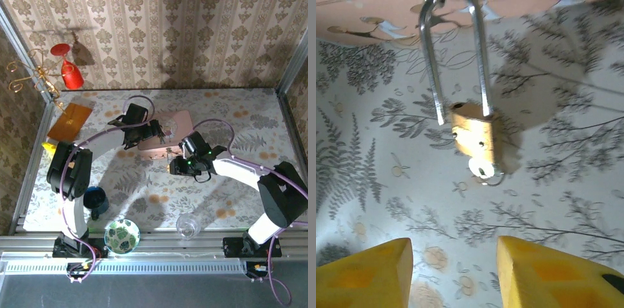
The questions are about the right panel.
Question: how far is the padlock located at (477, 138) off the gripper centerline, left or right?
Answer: Right 0.012 meters

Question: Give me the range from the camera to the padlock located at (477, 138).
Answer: 0.126 meters

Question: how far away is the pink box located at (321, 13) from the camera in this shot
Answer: 0.118 meters

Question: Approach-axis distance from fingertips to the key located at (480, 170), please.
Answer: 0.055 meters

